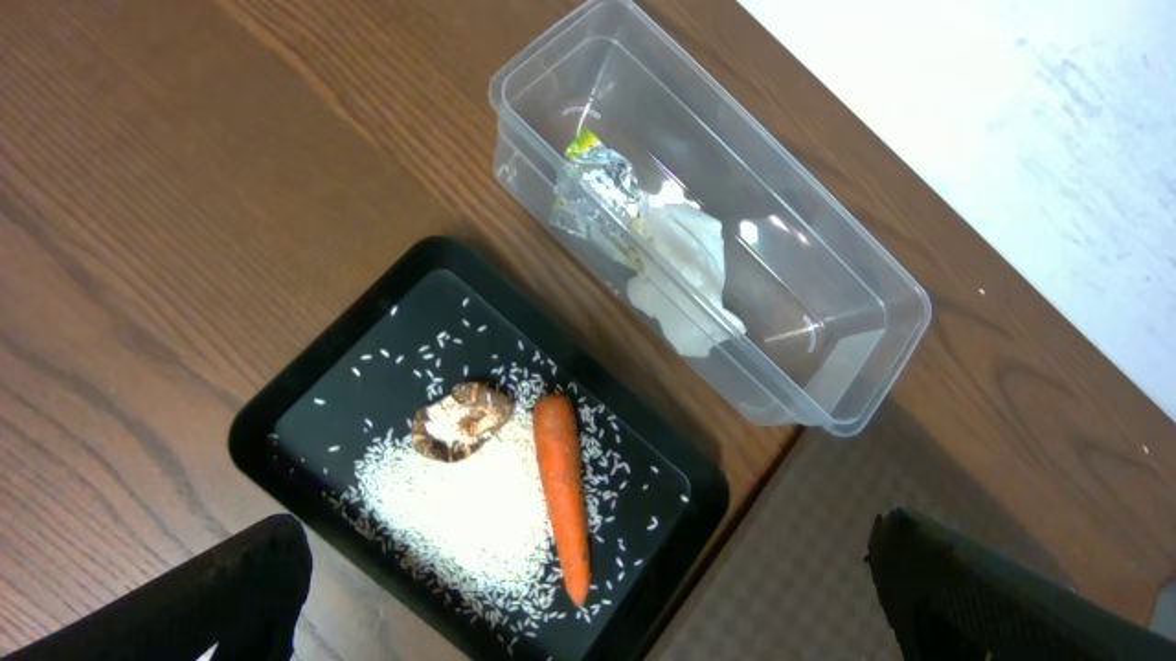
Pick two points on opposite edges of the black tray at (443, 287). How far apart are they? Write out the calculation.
Real size ≈ 28.8 cm
Edges: (325, 332), (657, 622)
Size in pixels = √((657 − 325)² + (622 − 332)²) = 441 px
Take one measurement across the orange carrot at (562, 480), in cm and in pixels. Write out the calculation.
Real size ≈ 13.6 cm
Edges: (550, 395), (580, 604)
Size in pixels = √((580 − 550)² + (604 − 395)²) = 211 px
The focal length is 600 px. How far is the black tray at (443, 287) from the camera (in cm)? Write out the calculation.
Depth = focal length × real size ÷ size in pixels = 600 × 28.8 ÷ 441 = 39.2 cm
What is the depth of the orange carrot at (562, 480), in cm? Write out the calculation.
Depth = focal length × real size ÷ size in pixels = 600 × 13.6 ÷ 211 = 38.7 cm
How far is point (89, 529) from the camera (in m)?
0.334
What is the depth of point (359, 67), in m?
0.442
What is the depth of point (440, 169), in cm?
44.1
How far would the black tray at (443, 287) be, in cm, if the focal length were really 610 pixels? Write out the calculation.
Depth = focal length × real size ÷ size in pixels = 610 × 28.8 ÷ 441 = 39.8 cm
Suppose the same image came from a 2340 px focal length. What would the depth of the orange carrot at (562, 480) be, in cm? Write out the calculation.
Depth = focal length × real size ÷ size in pixels = 2340 × 13.6 ÷ 211 = 150.8 cm
